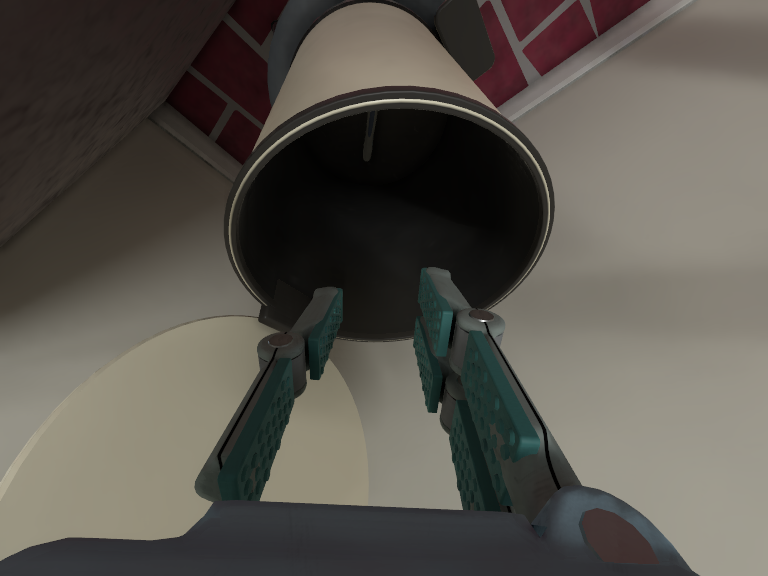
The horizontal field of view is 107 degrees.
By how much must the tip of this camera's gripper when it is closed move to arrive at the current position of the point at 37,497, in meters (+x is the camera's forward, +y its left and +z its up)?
(-0.003, 0.150, -0.076)

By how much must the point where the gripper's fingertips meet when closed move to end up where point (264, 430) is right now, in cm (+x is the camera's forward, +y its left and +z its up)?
(-6.2, 2.6, -1.7)

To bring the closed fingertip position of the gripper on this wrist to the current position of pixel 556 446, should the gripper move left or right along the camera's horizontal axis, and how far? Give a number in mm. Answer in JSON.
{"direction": "right", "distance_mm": 34}

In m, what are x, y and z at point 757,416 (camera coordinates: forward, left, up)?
(0.327, -0.427, -0.147)

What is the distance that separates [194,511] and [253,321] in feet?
0.430

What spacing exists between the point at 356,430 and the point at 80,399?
22.0 centimetres

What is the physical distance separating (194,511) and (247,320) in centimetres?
12.9

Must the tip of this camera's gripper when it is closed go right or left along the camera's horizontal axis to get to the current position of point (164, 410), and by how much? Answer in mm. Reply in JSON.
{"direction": "left", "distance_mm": 132}

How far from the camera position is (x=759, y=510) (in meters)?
0.297

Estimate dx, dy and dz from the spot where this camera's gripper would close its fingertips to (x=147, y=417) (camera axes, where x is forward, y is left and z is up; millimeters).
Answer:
(37, 136, -60)

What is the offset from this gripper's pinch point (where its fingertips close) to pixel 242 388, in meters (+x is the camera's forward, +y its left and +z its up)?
(0.090, 0.106, -0.061)

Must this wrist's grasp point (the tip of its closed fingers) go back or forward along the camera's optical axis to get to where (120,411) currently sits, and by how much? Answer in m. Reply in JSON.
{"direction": "forward", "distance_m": 0.029}

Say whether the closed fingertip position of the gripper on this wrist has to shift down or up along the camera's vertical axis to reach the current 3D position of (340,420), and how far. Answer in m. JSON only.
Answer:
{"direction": "down", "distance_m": 0.117}

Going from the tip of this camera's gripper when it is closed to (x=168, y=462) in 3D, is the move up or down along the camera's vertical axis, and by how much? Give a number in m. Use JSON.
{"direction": "down", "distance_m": 0.086}

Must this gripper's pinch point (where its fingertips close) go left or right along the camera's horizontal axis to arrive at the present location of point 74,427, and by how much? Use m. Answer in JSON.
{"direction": "left", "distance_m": 0.152}

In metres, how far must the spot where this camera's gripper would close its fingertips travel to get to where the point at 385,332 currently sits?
0.203

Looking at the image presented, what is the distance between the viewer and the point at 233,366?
22.0 centimetres

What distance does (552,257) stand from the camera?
56.3 centimetres

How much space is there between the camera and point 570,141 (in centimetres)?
67.4

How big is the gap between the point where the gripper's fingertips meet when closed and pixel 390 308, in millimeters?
221
